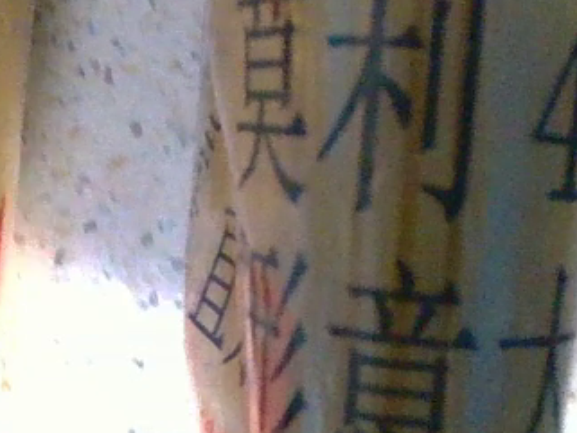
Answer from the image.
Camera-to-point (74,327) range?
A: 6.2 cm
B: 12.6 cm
B
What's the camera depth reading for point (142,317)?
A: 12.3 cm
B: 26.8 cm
A
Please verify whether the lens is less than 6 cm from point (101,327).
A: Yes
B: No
B
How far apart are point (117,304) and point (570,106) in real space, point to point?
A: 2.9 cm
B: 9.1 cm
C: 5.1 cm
B
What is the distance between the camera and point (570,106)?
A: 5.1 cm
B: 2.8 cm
A
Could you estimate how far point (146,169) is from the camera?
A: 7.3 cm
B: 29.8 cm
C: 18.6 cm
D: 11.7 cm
D
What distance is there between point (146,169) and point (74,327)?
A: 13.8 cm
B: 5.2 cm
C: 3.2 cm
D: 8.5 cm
C
